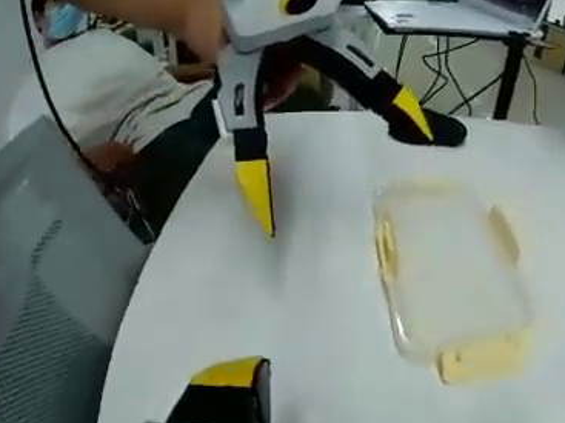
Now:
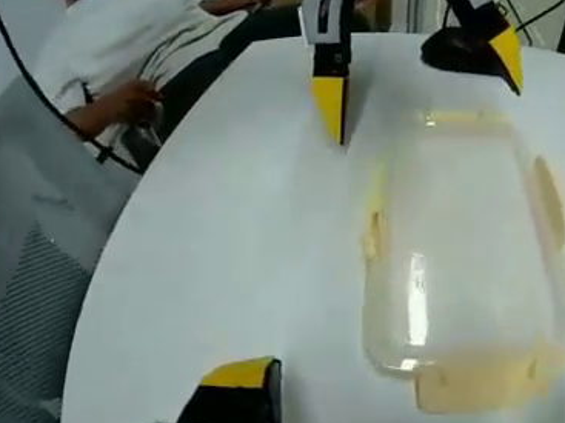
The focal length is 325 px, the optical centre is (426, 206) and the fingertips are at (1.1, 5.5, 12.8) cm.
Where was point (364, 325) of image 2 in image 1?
[393, 327]
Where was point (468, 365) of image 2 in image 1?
[473, 345]
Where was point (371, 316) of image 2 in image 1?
[399, 318]
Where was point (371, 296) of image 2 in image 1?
[394, 306]
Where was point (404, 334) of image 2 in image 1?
[424, 329]
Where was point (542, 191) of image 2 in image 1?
[498, 229]
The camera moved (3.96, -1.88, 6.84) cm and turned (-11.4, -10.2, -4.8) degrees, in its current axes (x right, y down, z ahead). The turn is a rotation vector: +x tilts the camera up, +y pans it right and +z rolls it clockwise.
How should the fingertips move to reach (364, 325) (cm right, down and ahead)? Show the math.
Same point in image 1: (393, 327)
Lens distortion: small
With the camera's turn undone = (393, 327) rotated by (11.4, 10.2, 4.8) degrees = (444, 257)
Shift in x = 444 - 364 = 80 px
Pixels from centre = 444 - 426 = 18 px
Depth = (focal length · move right - pixels from centre · move ahead) / shift = (325 · 3.96 - 18 · 6.84) / 80 = (1287 - 123.12) / 80 = 1163.88 / 80 = 14.5 cm
Right of the camera ≈ -3.0 cm
Down from the camera ≈ 5.7 cm
Offset = (right, down, depth) - fingertips = (-3.0, 5.7, 14.5) - (1.1, 5.5, 12.8) = (-4.1, 0.2, 1.7) cm
Is that point where the fingertips would close? no
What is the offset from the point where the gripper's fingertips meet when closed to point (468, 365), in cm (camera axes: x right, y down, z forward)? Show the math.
Same point in image 1: (473, 345)
Lens distortion: significant, but it mostly cancels in the depth
With the camera's turn undone = (473, 345) rotated by (11.4, 10.2, 4.8) degrees = (520, 283)
Shift in y = 283 - 365 = -82 px
Pixels from centre = 283 - 206 = 77 px
Depth = (focal length · move down - pixels from centre · move ahead) / shift = (325 · (-1.88) - 77 · 6.84) / (-82) = (-611 - 526.68) / (-82) = -1137.68 / (-82) = 13.9 cm
Right of the camera ≈ 2.0 cm
Down from the camera ≈ 7.5 cm
Offset = (right, down, depth) - fingertips = (2.0, 7.5, 13.9) - (1.1, 5.5, 12.8) = (0.9, 2.0, 1.1) cm
Is that point where the fingertips would close? no
